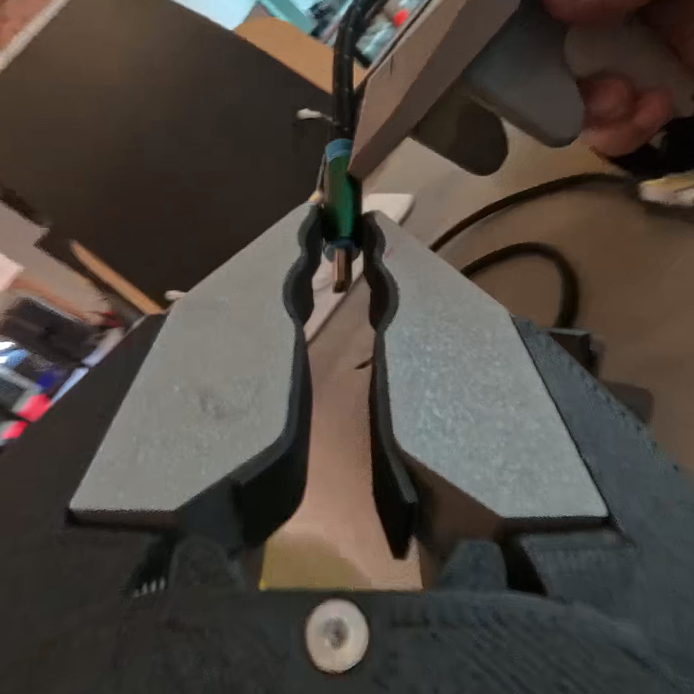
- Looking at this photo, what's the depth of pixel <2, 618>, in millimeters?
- I'd estimate 60 millimeters.
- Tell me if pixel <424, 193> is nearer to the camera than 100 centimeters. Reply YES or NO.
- YES.
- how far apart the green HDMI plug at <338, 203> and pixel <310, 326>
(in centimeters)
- It comes to 47.9 centimeters.
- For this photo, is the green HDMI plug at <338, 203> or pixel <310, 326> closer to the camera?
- Looks like the green HDMI plug at <338, 203>.
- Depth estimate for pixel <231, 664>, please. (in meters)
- Looks like 0.053 meters.
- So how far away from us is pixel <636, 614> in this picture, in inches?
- Looks like 2.4 inches.
